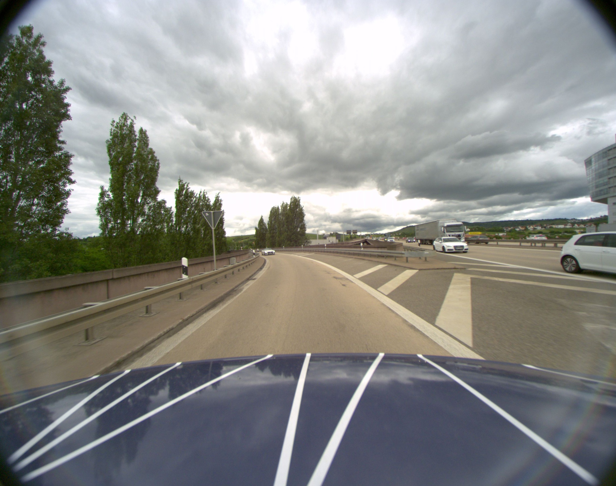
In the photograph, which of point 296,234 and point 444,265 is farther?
point 296,234

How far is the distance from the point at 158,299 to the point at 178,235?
103ft

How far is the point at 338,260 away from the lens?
2086 cm

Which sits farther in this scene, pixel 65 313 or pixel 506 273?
pixel 506 273

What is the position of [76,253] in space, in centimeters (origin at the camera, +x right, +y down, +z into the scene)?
(-1405, 47, 1304)

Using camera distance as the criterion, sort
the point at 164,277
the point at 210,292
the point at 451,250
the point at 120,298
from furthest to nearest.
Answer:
the point at 451,250, the point at 210,292, the point at 164,277, the point at 120,298

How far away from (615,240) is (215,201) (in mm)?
60105

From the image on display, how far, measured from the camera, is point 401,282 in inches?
342

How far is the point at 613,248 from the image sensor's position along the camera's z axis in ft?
24.5

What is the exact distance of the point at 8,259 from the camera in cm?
1047

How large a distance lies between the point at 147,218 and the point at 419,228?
43.8m

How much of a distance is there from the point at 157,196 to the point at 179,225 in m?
8.91

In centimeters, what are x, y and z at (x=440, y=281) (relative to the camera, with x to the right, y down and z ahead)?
(516, 140, 851)

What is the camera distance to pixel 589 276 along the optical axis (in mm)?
6925

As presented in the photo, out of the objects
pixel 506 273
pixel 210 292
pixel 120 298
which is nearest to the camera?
pixel 120 298

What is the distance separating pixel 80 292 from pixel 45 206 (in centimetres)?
1210

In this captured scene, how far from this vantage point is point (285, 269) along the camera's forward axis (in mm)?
14834

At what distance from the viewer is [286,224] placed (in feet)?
223

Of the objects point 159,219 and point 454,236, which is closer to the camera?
point 159,219

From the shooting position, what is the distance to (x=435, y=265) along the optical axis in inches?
492

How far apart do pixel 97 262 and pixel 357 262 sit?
26741 millimetres

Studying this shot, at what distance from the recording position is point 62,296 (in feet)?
12.8

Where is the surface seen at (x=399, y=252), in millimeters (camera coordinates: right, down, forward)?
(6420, 519, 15346)
